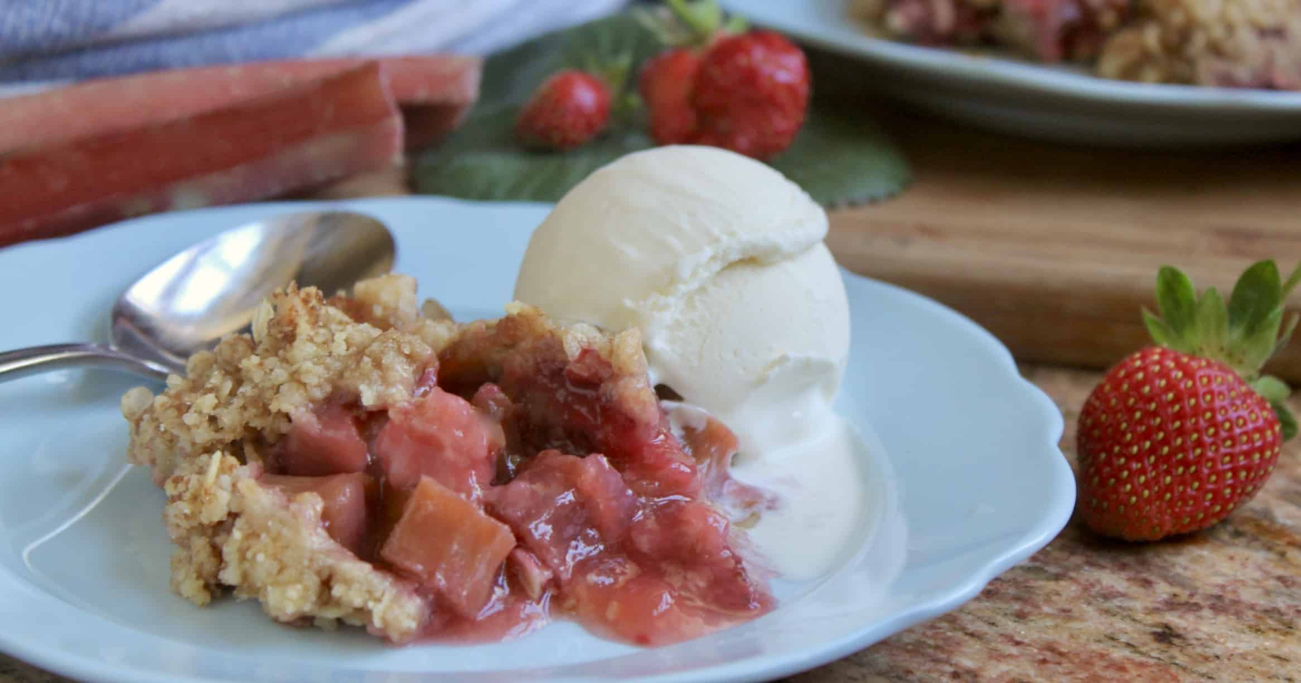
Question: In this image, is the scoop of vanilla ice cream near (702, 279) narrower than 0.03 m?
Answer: No

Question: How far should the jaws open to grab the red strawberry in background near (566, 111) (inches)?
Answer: 0.7 in

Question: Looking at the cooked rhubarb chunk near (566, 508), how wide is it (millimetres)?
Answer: 22 mm

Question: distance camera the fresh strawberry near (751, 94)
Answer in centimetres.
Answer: 45.5 cm

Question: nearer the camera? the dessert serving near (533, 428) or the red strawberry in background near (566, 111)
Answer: The dessert serving

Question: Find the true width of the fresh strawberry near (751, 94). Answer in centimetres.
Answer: 3.0 cm

